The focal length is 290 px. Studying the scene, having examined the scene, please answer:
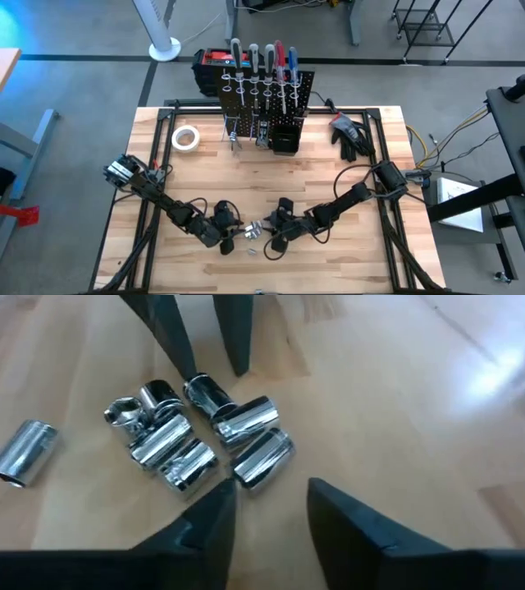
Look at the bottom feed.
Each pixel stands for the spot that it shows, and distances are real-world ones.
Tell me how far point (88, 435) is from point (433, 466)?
0.158 meters

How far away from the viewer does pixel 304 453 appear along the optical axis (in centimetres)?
12.8

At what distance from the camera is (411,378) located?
0.154 meters

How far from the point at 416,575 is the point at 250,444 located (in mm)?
81

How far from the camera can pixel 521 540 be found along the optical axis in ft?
0.347

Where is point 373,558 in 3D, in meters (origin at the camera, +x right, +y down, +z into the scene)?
(0.024, 0.025, 0.062)

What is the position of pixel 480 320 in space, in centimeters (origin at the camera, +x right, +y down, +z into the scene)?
(13.7, -7.6, 18.2)

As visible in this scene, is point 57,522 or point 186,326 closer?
point 57,522

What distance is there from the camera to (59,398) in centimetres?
15.1

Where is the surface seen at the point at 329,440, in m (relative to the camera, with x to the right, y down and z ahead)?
(0.031, -0.001, 0.132)

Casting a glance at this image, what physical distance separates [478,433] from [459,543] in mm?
56

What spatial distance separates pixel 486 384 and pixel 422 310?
7.0 centimetres

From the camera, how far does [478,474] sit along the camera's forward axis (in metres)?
0.121

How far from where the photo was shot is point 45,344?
179mm

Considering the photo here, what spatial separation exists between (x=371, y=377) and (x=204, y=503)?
118 mm

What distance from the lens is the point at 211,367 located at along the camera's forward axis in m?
0.163

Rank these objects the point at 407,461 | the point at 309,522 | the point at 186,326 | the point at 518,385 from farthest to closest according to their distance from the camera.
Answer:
the point at 186,326 → the point at 518,385 → the point at 407,461 → the point at 309,522

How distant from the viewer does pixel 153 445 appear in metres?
0.116

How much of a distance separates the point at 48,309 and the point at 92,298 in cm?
3.2

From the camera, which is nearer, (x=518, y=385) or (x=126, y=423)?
(x=126, y=423)

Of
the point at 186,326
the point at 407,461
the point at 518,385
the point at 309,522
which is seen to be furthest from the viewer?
the point at 186,326

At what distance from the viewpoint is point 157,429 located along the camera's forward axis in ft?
0.392

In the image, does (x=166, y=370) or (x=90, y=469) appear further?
(x=166, y=370)
